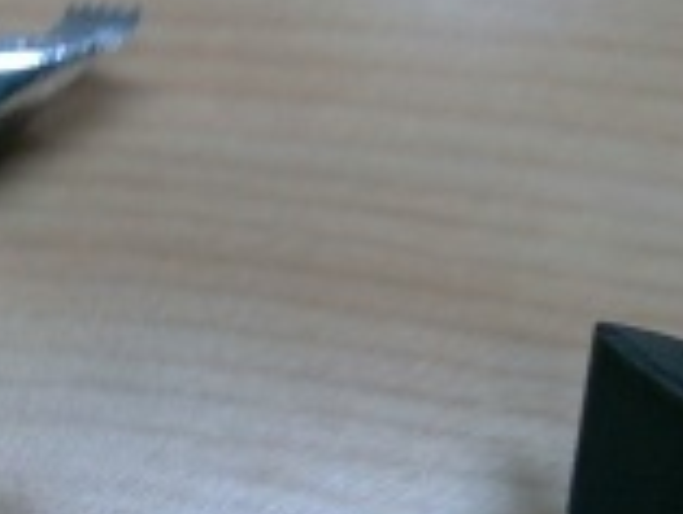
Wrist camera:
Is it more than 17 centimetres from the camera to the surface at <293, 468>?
no
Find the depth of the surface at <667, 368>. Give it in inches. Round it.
The camera is 3 inches from the surface at <667, 368>.
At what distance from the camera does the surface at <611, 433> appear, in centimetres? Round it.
About 9 centimetres from the camera.
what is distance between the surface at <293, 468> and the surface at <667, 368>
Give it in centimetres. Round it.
About 5 centimetres, straight-line.
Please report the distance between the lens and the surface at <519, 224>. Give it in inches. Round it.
Looks like 5 inches.
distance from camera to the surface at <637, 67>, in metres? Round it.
0.16 metres from the camera.
